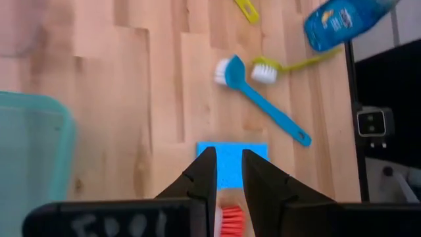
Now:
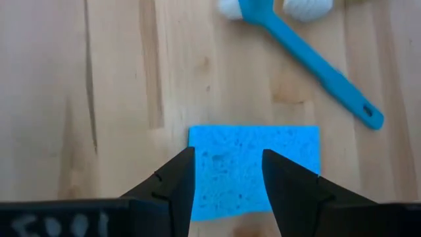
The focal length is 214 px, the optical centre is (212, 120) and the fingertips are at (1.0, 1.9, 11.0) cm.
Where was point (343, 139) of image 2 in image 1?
[285, 152]
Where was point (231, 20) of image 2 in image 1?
[221, 85]
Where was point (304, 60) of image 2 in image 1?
[261, 108]
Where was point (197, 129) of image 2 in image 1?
[202, 144]
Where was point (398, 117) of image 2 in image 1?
[323, 139]
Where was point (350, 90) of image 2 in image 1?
[290, 123]
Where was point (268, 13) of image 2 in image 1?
[241, 82]
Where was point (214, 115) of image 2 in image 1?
[211, 136]
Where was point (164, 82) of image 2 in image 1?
[185, 119]
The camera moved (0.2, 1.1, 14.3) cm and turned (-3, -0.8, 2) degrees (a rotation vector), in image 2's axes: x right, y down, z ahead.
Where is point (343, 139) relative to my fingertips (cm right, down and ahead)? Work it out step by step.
In image 1: (285, 152)
Lens distortion: small
With the camera's turn undone = (285, 152) rotated by (3, 0.8, -2) degrees = (289, 138)
Parallax in x = 289 - 343 = -54 px
Pixels from centre = 289 - 212 = 77 px
Depth = (focal length * move right - pixels from centre * move ahead) / parallax = (214 * 0.2 - 77 * 14.3) / (-54) = (42.8 - 1101.1) / (-54) = -1058.3 / (-54) = 19.6 cm
Right of the camera ~ 12.2 cm
Down from the camera ~ 1.8 cm
Offset = (right, down, depth) - fingertips = (12.2, 1.8, 19.6) - (1.0, 1.9, 11.0) = (11.2, -0.1, 8.6) cm
Between the fingers? no
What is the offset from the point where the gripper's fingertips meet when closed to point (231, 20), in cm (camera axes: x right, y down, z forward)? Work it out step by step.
In image 1: (221, 85)
Lens distortion: small
With the camera's turn undone = (221, 85) rotated by (3, 0.8, -2) degrees = (223, 73)
Parallax in y = 73 - 20 = 53 px
Pixels from centre = 73 - 120 = -47 px
Depth = (focal length * move down - pixels from centre * move ahead) / parallax = (214 * 1.1 - (-47) * 14.3) / 53 = (235.4 - (-672.1)) / 53 = 907.5 / 53 = 17.1 cm
Right of the camera = (x - centre x) * depth / focal length = (231 - 212) * 17.1 / 214 = 1.5 cm
Down from the camera = (y - centre y) * depth / focal length = (20 - 120) * 17.1 / 214 = -8.0 cm
Offset = (right, down, depth) - fingertips = (1.5, -8.0, 17.1) - (1.0, 1.9, 11.0) = (0.5, -9.9, 6.1) cm
Between the fingers? no
